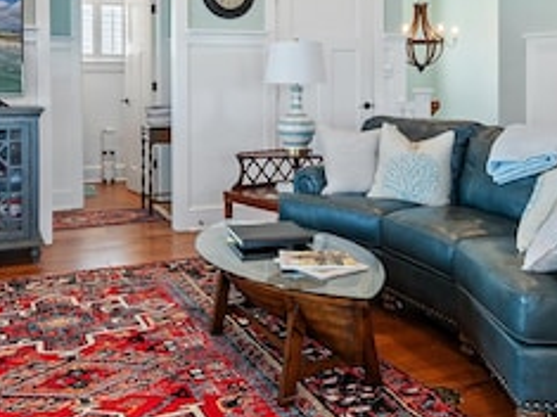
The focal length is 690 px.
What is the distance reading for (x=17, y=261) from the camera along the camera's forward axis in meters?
4.57

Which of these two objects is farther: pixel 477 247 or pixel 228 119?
pixel 228 119

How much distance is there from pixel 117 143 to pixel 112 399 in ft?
17.8

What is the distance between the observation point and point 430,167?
12.7 ft

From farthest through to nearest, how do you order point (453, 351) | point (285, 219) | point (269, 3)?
point (269, 3)
point (285, 219)
point (453, 351)

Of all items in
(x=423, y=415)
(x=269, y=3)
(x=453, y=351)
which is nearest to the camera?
(x=423, y=415)

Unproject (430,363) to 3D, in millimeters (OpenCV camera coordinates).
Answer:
(614, 605, 2988)

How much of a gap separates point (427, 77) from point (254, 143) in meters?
6.22

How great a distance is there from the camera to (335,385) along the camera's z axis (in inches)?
108

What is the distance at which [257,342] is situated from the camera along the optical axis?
3127mm

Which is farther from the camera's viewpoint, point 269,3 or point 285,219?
point 269,3

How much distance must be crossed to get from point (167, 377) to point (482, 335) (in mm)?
1180

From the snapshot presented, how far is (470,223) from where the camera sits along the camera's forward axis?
3279 millimetres

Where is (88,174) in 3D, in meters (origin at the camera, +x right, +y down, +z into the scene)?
(-2.09, -0.41, 7.62)

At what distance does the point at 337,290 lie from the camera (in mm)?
2504

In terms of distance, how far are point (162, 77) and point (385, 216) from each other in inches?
144

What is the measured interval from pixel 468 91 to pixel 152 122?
5.81 metres

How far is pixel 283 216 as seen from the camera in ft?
13.7

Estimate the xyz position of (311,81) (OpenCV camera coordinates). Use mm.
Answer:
(230, -901, 4763)

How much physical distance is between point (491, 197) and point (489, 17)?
691 cm

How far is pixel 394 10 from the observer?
5868 millimetres

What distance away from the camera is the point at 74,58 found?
19.6ft

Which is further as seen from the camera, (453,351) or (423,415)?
(453,351)
